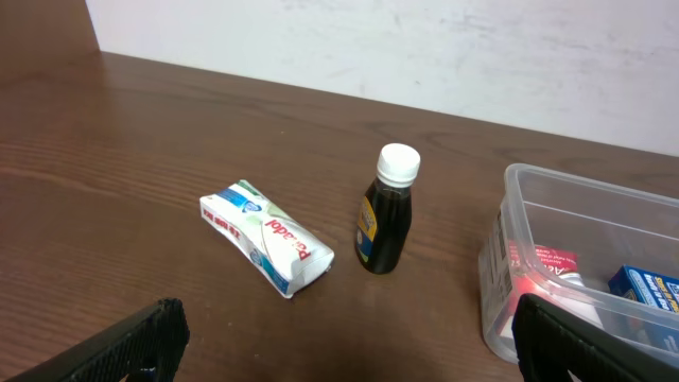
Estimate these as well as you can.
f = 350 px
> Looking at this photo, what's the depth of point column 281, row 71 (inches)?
~23.5 inches
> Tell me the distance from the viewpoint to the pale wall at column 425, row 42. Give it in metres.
~0.529 metres
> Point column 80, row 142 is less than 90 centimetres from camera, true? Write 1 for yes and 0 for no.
1
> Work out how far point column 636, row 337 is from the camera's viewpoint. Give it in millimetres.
~192 millimetres
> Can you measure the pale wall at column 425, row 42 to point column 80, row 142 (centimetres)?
~48.8 centimetres
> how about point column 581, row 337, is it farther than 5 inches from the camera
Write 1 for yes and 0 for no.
0
